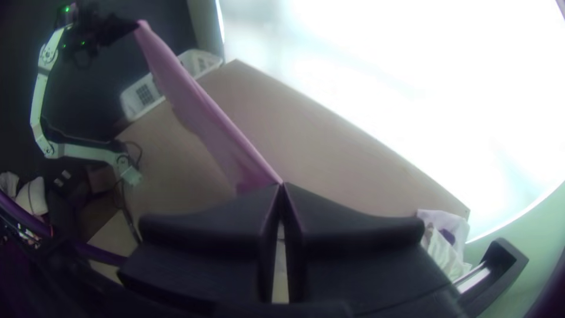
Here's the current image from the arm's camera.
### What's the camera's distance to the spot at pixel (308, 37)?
74.9 cm.

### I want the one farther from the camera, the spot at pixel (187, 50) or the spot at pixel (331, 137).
The spot at pixel (187, 50), it's more distant.

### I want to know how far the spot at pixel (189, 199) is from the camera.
It's 50.6 cm away.

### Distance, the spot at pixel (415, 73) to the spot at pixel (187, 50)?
I'd say 121.3 cm.

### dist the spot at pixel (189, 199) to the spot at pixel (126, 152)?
They're about 25.8 cm apart.

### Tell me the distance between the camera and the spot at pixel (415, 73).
Roughly 51.3 cm from the viewpoint.

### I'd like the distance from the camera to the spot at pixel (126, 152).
49.1 cm, roughly.

